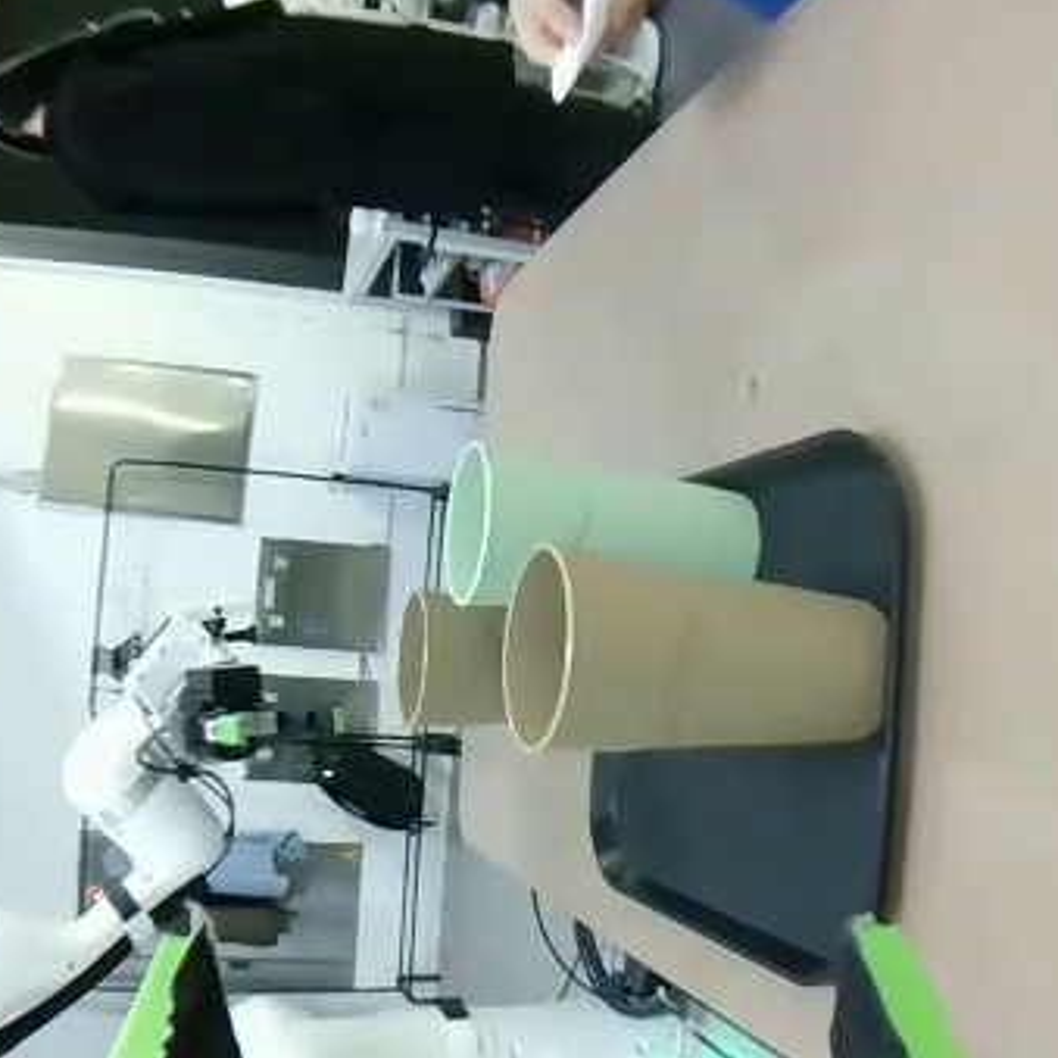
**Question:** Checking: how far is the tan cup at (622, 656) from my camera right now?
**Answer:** 42.9 cm.

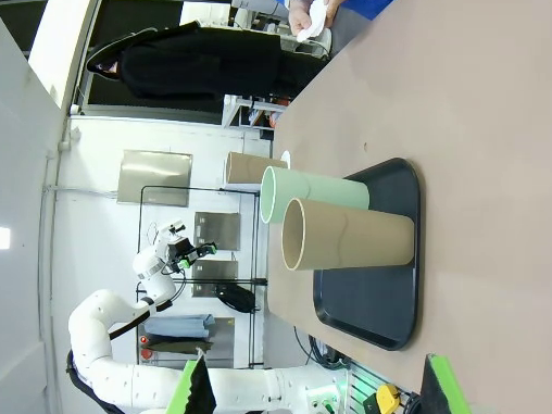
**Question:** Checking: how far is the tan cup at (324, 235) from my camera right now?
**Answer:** 43.2 cm.

